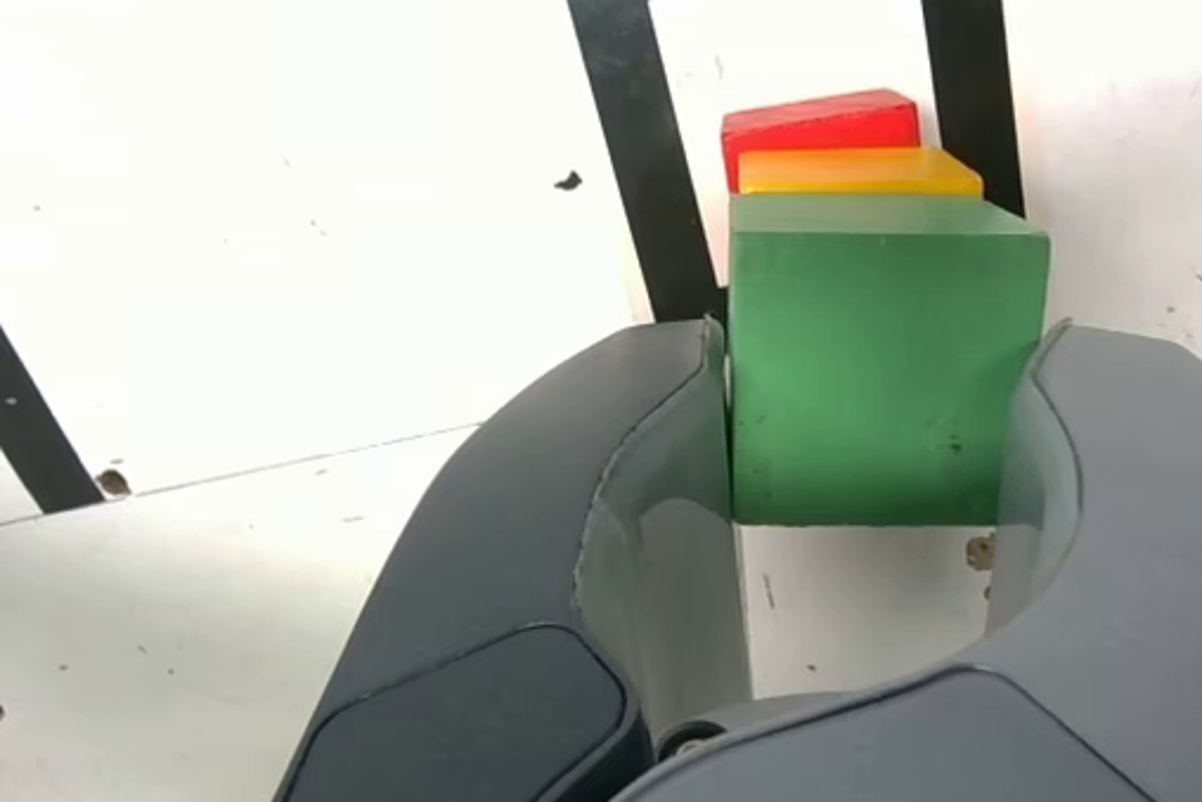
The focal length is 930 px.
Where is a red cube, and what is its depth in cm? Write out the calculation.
Pixel: (879, 119)
Edge pixels: (725, 155), (913, 107)
Size in the image = sqrt((913 - 725)**2 + (155 - 107)**2) = 194 px
Real size ~ 3.8 cm
Depth = focal length * real size / size in the image = 930 * 3.8 / 194 = 18.2 cm
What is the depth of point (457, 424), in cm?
25.4
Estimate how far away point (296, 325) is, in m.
0.24
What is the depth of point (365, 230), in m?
0.23
